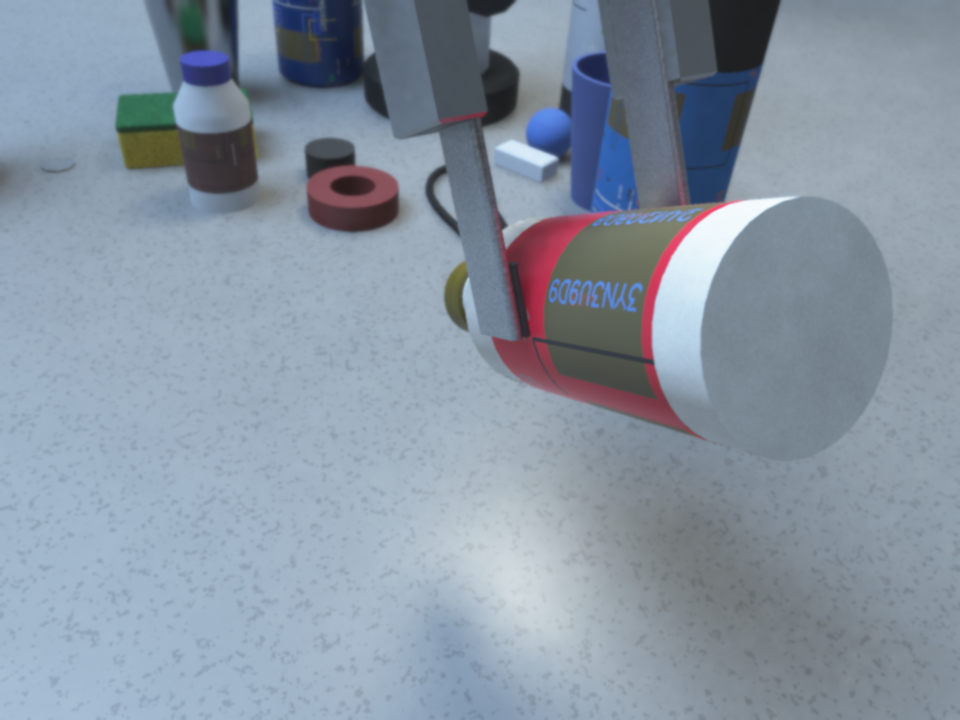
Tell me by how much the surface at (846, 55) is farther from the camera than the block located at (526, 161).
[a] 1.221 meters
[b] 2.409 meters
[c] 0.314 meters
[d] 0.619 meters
[c] 0.314 meters
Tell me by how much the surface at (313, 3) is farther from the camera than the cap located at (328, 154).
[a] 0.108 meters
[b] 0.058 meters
[a] 0.108 meters
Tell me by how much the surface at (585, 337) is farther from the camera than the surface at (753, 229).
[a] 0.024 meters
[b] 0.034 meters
[b] 0.034 meters
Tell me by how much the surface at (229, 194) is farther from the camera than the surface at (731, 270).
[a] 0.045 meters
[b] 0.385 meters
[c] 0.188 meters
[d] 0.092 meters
[b] 0.385 meters
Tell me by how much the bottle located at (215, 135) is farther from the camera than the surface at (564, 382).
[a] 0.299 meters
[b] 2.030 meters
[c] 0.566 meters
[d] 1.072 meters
[a] 0.299 meters
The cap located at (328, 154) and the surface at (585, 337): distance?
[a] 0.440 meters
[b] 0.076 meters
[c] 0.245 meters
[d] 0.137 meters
[a] 0.440 meters
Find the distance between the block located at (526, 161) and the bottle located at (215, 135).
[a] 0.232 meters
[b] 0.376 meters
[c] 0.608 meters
[a] 0.232 meters
